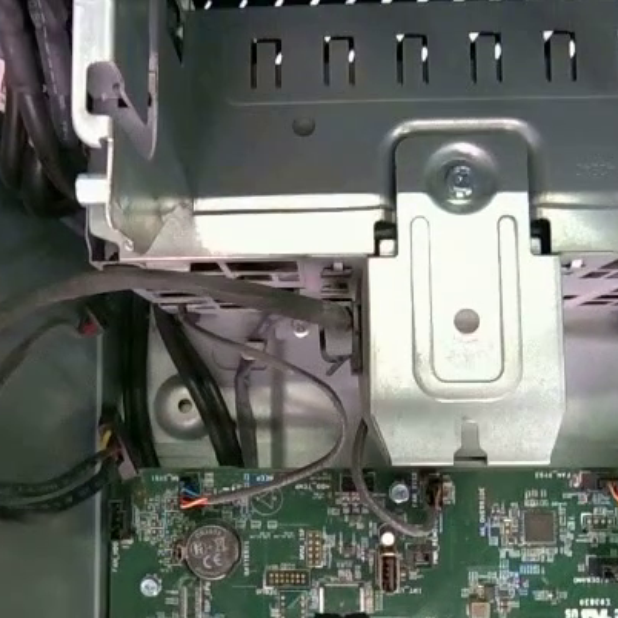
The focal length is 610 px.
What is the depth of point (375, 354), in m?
0.152
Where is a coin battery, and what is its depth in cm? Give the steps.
Pixel: (211, 549)
Opposite edges: (191, 571), (233, 530)
Apparent size = √((233 - 191)² + (571 - 530)²) = 59 px
Actual size ≈ 2.2 cm
Depth = focal length × actual size / apparent size = 610 × 2.2 / 59 = 22.7 cm
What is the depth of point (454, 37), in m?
0.156
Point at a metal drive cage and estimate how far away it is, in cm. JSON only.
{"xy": [461, 302], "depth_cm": 15.2}
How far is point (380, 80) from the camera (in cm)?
15.7
